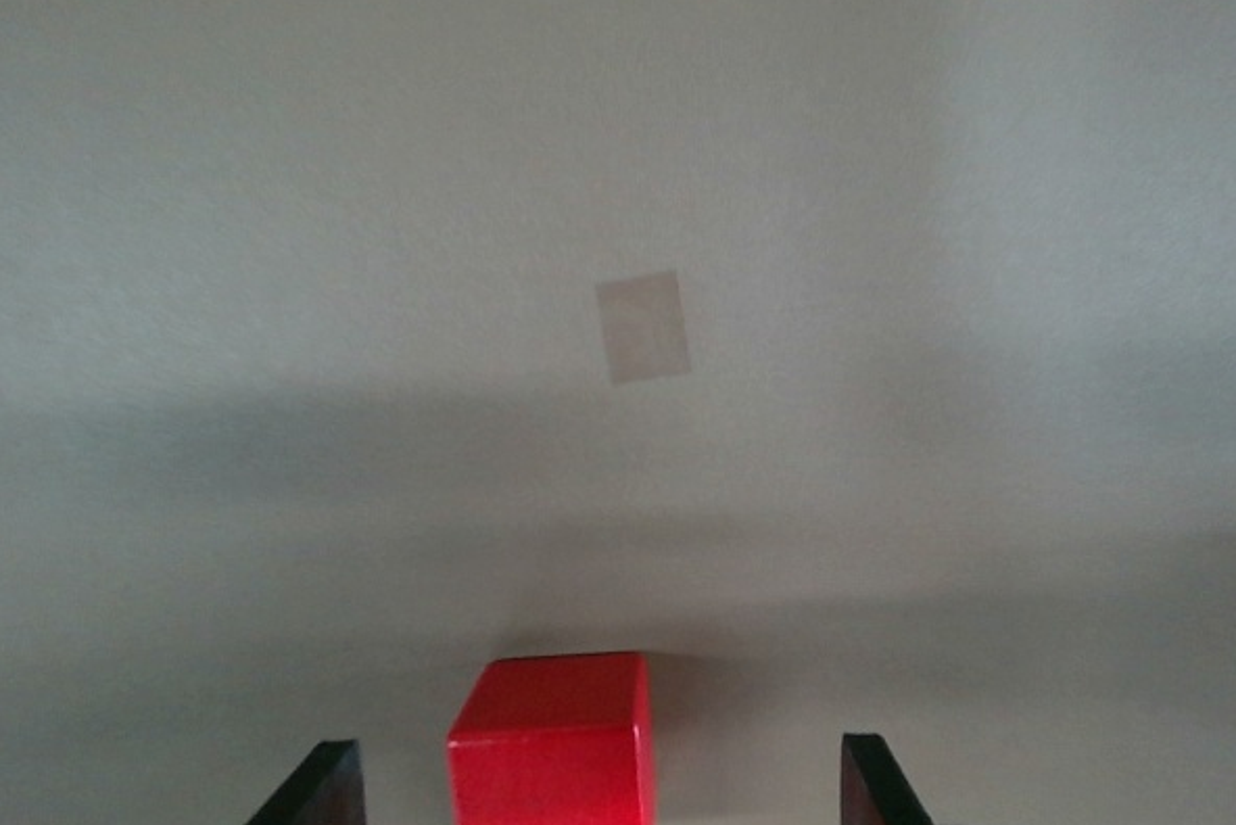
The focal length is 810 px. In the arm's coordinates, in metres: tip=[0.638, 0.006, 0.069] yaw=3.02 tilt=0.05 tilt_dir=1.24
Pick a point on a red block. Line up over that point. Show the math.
Red block: pixel (552, 732)
Spot straight below the gripper: (626, 616)
Error right in the image ≈ -0.017 m
Error up in the image ≈ -0.013 m
Image right, in the arm's axes = (cos(yaw), sin(yaw)) = (cos(3.02), sin(3.02)) = (-0.993, 0.121)
Image up, in the arm's axes = (-sin(yaw), cos(yaw)) = (-0.121, -0.993)
Move = error right × image right + error up × image up = -0.017 × (-0.993, 0.121) + (-0.013) × (-0.121, -0.993) = (0.018, 0.011) m
New position = tip + move = (0.638, 0.006) + (0.018, 0.011) = (0.656, 0.017) m
Distance to move = √(0.018² + 0.011²) = 0.021 m
Lined up before the move (within 0.02 m)? 0.021 ≥ 0.02, so no
